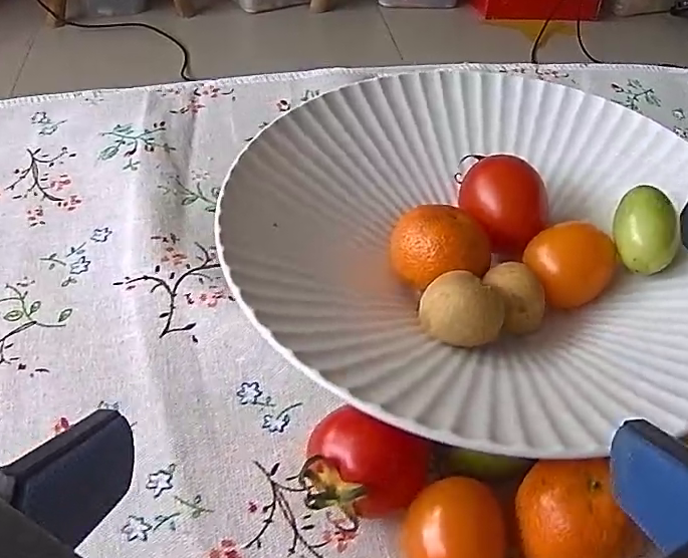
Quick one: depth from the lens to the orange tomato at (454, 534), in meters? The estimated depth of the orange tomato at (454, 534) from the camera is 0.197 m.
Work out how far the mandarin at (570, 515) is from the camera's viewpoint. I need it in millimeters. Measured from the camera, the mandarin at (570, 515) is 193 mm away.
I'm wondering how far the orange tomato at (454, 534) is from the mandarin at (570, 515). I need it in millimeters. The vector from the mandarin at (570, 515) to the orange tomato at (454, 534) has a length of 33 mm.
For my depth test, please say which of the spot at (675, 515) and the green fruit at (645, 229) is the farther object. Of the spot at (675, 515) and the green fruit at (645, 229), the one sitting further away is the green fruit at (645, 229).
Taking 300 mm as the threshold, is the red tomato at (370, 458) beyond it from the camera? no
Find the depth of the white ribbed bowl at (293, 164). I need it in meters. Seen from the camera, the white ribbed bowl at (293, 164) lies at a depth of 0.296 m.
